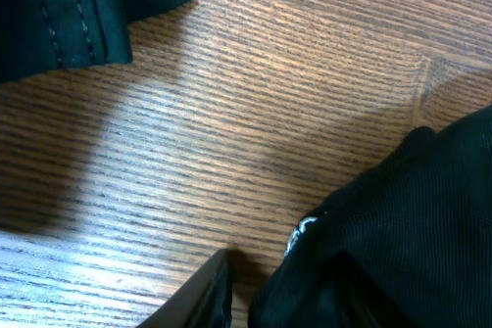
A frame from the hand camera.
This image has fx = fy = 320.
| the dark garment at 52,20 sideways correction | left by 5 centimeters |
